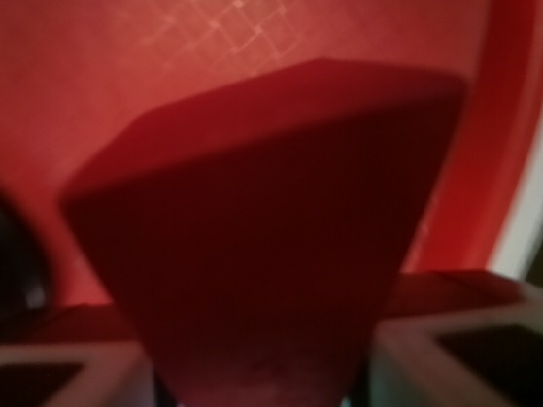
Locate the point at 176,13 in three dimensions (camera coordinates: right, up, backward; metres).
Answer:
(-0.025, 0.051, -0.083)

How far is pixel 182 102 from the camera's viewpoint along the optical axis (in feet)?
0.295

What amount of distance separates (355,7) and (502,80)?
0.168 ft

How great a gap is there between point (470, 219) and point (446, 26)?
0.061 meters

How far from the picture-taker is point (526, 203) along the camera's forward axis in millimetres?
124

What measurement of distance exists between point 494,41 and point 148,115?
0.108 metres

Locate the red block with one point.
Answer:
(262, 243)

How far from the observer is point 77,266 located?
0.338ft

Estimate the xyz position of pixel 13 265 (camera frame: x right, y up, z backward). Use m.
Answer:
(-0.077, -0.018, -0.087)

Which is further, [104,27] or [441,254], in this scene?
[441,254]

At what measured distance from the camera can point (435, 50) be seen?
96 mm

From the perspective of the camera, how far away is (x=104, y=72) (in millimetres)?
85

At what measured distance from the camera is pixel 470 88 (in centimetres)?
10.2

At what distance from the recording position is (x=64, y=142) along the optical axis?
8.9cm

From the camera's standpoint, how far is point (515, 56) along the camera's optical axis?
9.2 centimetres

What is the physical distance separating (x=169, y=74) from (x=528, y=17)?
106 millimetres

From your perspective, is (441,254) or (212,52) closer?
(212,52)

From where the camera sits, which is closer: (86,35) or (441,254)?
(86,35)
